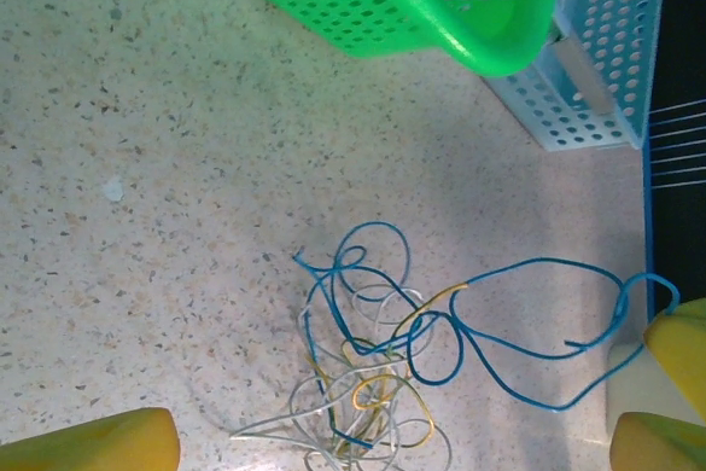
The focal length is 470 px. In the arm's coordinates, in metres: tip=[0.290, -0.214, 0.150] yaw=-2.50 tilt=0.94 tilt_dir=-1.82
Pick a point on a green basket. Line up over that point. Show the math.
Green basket: pixel (489, 19)
Spot straight below the gripper: (145, 361)
Gap right in the image ≈ 0.134 m
Gap up in the image ≈ 0.168 m
Image right, in the arm's axes = (cos(yaw), sin(yaw)) = (cos(-2.50), sin(-2.50)) = (-0.801, -0.598)
Image up, in the arm's axes = (-sin(yaw), cos(yaw)) = (0.598, -0.801)
Move = gap right × image right + gap up × image up = 0.134 × (-0.801, -0.598) + 0.168 × (0.598, -0.801) = (-0.007, -0.215) m
New position = tip + move = (0.290, -0.214) + (-0.007, -0.215) = (0.283, -0.429) m
Distance to move = √((-0.007)² + (-0.215)²) = 0.215 m
Lined up before the move (within 0.02 m)? 0.215 ≥ 0.02, so no
